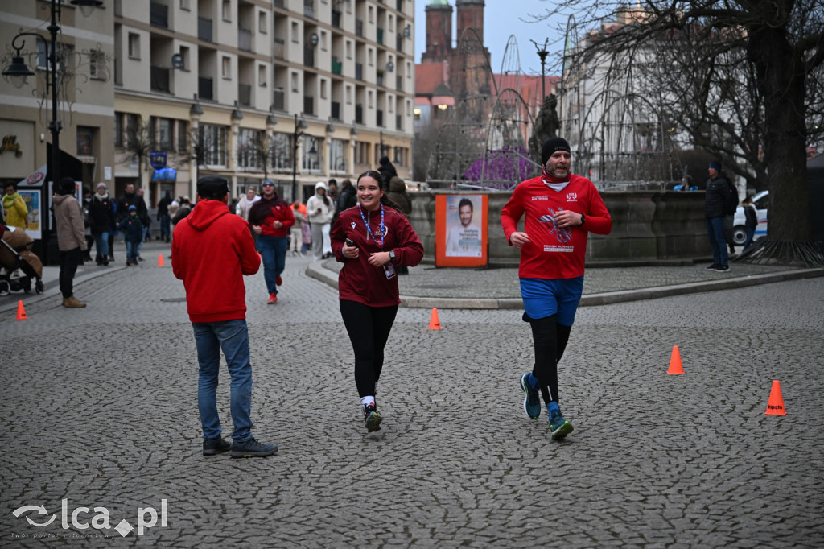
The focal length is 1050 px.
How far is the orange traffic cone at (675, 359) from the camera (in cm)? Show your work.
Edges: (675, 345), (675, 374)
Physical size ~ 24.7 cm
Size in the image = 374 - 345 = 29 px
Distance = focal length * physical size / size in the image = 1050 * 24.7 / 29 = 894.3 cm
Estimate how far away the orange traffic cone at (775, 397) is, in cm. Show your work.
Edges: (776, 380), (775, 415)
Physical size ~ 24.6 cm
Size in the image = sqrt((776 - 775)**2 + (415 - 380)**2) = 35 px
Distance = focal length * physical size / size in the image = 1050 * 24.6 / 35 = 738.0 cm
